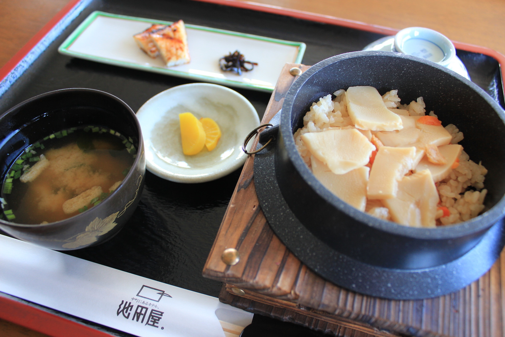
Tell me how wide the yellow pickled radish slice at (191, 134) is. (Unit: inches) roughly 0.7 in
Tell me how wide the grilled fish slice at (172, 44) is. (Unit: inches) roughly 1.1 in
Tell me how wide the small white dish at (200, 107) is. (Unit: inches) roughly 3.6 in
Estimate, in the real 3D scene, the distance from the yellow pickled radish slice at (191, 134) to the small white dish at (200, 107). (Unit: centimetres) Roughly 3.6 cm.
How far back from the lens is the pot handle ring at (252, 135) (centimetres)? Close to 22.1 cm.
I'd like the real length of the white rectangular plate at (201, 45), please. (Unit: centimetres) It measures roughly 22.4 cm.
